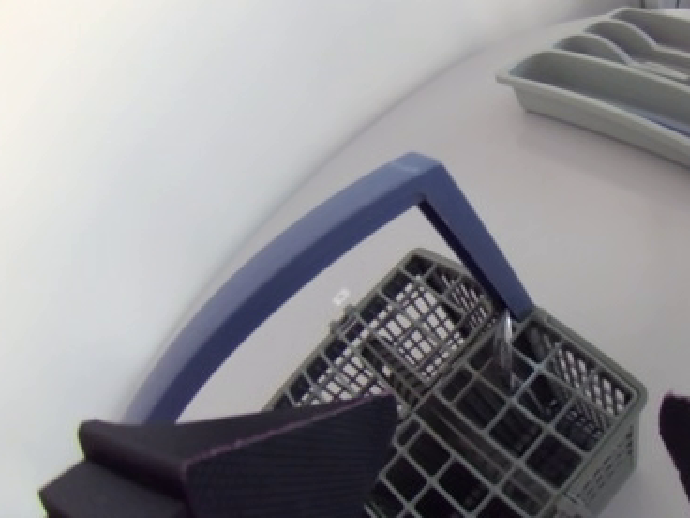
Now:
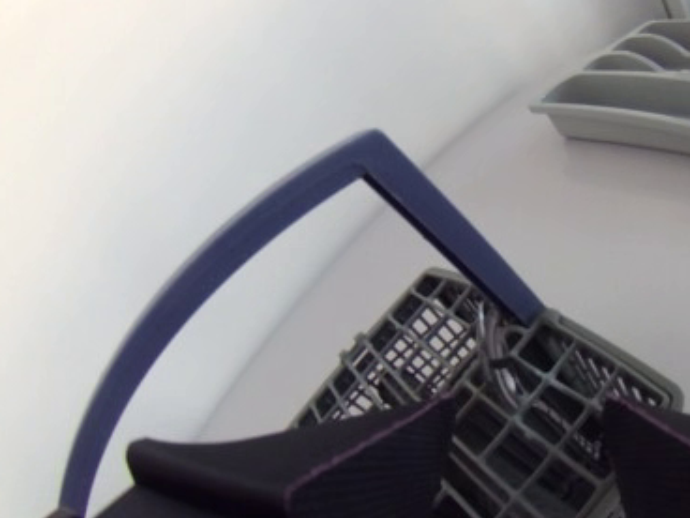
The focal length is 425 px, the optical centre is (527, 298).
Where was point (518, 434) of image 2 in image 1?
[516, 413]
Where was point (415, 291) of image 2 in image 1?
[403, 270]
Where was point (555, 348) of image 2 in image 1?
[542, 343]
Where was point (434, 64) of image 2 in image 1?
[403, 16]
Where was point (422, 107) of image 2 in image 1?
[385, 58]
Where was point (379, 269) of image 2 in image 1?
hidden
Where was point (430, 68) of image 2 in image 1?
[398, 19]
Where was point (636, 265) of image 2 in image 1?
[587, 251]
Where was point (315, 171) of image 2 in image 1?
[386, 200]
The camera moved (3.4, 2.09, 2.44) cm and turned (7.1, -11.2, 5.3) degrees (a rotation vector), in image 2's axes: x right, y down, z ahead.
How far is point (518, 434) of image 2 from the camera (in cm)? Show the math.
Match in image 1: (516, 413)
Lens distortion: small
Corrected for the turn = (516, 413) rotated by (-7.1, 11.2, -5.3) degrees = (615, 471)
Disparity in x = 615 - 518 = 97 px
Pixels from centre = 615 - 527 = 88 px
Depth = (focal length * move right - pixels from centre * move ahead) / disparity = (425 * 3.4 - 88 * 2.44) / 97 = (1445 - 214.72) / 97 = 1230.28 / 97 = 12.7 cm
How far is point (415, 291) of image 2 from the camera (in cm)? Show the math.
Match in image 1: (403, 270)
Lens distortion: small
Corrected for the turn = (403, 270) rotated by (-7.1, 11.2, -5.3) degrees = (490, 330)
Disparity in x = 490 - 415 = 75 px
Pixels from centre = 490 - 527 = -37 px
Depth = (focal length * move right - pixels from centre * move ahead) / disparity = (425 * 3.4 - (-37) * 2.44) / 75 = (1445 - (-90.28)) / 75 = 1535.28 / 75 = 20.5 cm
